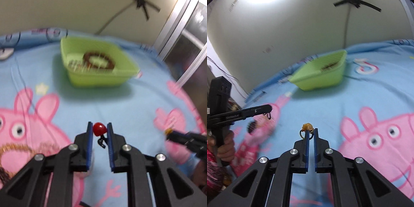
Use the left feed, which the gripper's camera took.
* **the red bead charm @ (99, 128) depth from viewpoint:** 124 millimetres.
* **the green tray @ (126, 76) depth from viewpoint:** 228 millimetres.
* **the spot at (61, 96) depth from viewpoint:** 196 millimetres.
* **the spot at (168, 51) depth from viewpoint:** 529 millimetres.
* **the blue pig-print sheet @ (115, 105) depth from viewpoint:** 228 millimetres.
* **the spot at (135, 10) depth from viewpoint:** 328 millimetres.
